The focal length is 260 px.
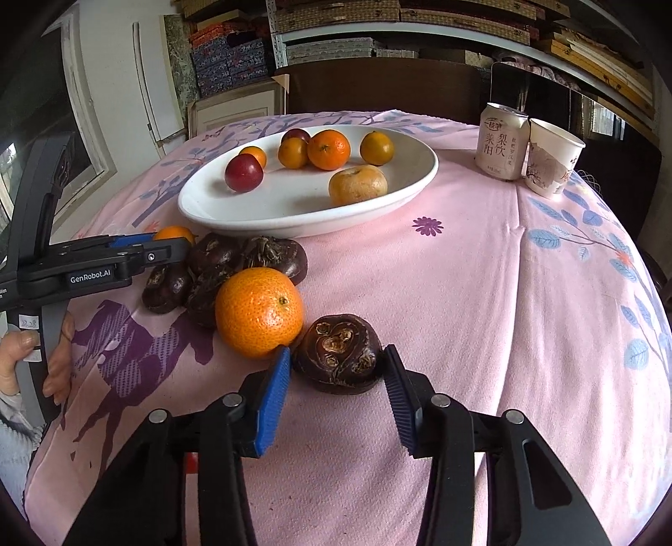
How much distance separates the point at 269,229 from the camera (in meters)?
0.150

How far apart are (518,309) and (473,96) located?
3.358 ft

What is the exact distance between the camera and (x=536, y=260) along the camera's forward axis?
15.8 centimetres

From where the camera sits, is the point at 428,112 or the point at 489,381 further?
the point at 428,112

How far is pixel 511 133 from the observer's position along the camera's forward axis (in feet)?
0.661

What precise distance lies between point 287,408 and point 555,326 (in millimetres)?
169

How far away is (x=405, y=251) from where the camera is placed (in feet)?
0.587

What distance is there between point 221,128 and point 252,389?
66.4 centimetres

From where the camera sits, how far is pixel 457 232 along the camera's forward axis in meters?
0.188

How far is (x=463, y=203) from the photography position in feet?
0.703

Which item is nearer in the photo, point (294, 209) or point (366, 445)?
point (366, 445)

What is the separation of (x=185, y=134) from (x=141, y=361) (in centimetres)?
158.7

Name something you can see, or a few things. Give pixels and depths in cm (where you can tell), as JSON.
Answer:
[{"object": "paper cup", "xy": [550, 168]}, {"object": "lone water chestnut", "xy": [338, 355]}, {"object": "drink can", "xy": [502, 143], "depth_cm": 21.6}, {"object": "white plate", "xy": [294, 229], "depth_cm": 15.2}]

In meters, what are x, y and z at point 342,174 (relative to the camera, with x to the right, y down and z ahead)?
(0.004, -0.082, 0.175)

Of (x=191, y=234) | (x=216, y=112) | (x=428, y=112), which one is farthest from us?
(x=216, y=112)

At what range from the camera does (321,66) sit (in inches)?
31.97

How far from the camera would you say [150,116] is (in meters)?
0.871

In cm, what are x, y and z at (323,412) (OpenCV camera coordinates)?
(-0.7, 6.1, 11.5)
